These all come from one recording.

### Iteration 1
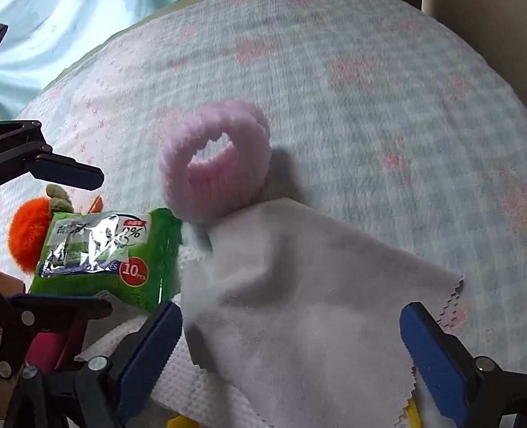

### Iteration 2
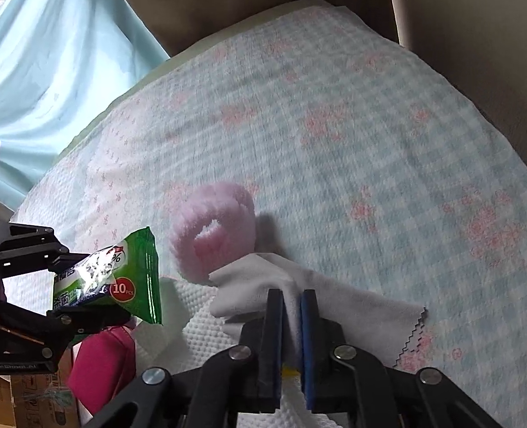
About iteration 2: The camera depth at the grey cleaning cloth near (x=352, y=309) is 6 inches.
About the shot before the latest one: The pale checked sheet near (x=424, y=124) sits 6 inches from the camera.
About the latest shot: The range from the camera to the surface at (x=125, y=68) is 30 inches.
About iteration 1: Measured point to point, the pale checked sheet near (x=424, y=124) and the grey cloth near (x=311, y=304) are 6 inches apart.
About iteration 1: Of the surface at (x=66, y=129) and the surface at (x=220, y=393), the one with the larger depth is the surface at (x=66, y=129).
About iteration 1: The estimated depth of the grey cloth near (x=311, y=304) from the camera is 5 inches.
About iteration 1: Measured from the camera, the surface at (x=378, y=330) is 5 inches away.
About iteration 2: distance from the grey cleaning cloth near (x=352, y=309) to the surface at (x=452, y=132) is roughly 6 inches
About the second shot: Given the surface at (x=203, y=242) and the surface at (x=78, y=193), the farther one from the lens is the surface at (x=78, y=193).
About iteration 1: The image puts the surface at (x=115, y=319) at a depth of 6 inches.
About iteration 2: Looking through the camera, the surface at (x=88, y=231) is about 14 inches away.
